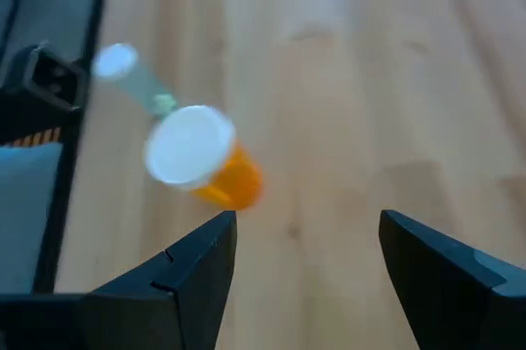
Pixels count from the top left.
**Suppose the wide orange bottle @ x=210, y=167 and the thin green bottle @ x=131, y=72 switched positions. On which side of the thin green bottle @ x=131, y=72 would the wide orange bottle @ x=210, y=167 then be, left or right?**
left

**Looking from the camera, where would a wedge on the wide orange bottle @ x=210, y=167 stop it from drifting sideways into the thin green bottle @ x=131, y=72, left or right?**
left

